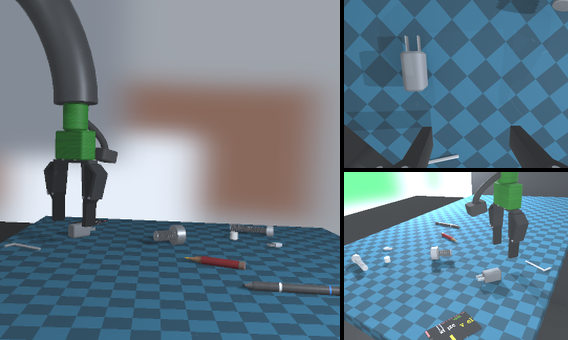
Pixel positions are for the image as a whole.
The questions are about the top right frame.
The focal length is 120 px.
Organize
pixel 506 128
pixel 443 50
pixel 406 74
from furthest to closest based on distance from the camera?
1. pixel 506 128
2. pixel 443 50
3. pixel 406 74

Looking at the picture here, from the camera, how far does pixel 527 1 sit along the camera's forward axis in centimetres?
13.7

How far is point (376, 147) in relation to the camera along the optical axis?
175mm

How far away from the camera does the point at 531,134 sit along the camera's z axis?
0.170m

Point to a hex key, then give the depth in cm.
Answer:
(443, 158), 17.4 cm

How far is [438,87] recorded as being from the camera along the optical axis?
157mm

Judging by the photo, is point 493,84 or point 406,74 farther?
point 493,84

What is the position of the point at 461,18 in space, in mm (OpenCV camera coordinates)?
(7, -74, 141)

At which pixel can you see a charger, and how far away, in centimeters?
(414, 68), 12.5 centimeters

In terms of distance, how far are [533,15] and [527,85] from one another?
0.081 meters

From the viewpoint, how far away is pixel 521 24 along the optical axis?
142 millimetres

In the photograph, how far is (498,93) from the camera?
0.159 m

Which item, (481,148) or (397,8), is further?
(481,148)

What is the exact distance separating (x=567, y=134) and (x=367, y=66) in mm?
276

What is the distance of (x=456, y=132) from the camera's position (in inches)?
6.69

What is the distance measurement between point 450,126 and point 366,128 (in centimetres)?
11.4

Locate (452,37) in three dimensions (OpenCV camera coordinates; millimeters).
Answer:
(-5, -54, 145)

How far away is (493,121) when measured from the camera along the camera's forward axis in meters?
0.167

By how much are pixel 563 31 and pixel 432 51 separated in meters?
0.153
